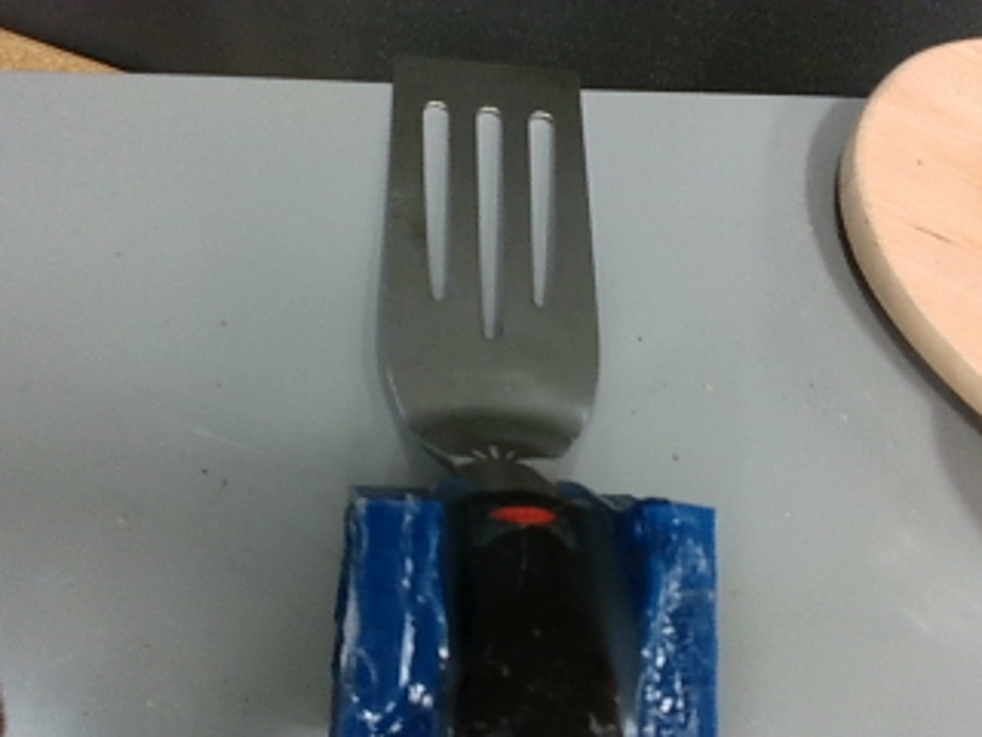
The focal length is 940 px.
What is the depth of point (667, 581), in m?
0.126
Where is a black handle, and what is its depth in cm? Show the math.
Position in the image: (541, 606)
Endpoints: (449, 614), (627, 614)
Size in pixels = 627 − 449 = 178 px
Physical size ≈ 2.3 cm
Distance from the camera = focal length × physical size ÷ size in pixels = 940 × 2.3 ÷ 178 = 12.1 cm
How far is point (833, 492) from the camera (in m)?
0.184
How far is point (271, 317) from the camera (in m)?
0.179
